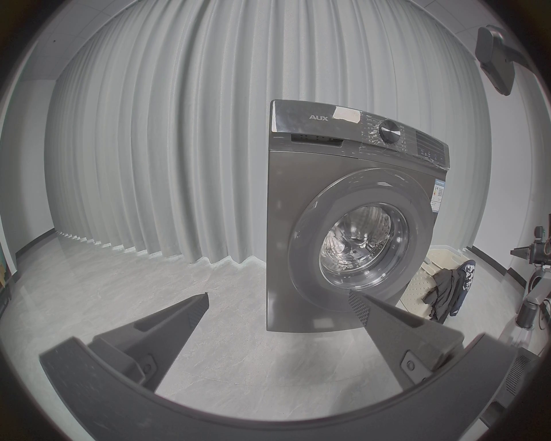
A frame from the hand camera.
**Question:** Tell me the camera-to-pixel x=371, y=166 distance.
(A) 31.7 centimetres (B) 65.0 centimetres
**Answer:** A

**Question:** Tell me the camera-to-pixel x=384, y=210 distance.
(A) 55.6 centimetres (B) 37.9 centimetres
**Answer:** B

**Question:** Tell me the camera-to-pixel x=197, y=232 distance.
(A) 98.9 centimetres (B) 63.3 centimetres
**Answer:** A

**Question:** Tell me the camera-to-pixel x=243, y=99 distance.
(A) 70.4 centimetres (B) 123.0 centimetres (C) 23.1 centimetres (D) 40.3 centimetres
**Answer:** A

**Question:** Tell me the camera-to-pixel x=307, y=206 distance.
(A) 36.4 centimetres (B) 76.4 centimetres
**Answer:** A

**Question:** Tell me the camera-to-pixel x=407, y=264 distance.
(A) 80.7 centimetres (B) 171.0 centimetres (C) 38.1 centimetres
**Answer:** C

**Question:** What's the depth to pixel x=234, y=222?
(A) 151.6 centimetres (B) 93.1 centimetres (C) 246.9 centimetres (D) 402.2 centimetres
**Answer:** B

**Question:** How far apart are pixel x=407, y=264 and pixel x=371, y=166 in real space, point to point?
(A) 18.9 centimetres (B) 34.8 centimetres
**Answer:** B

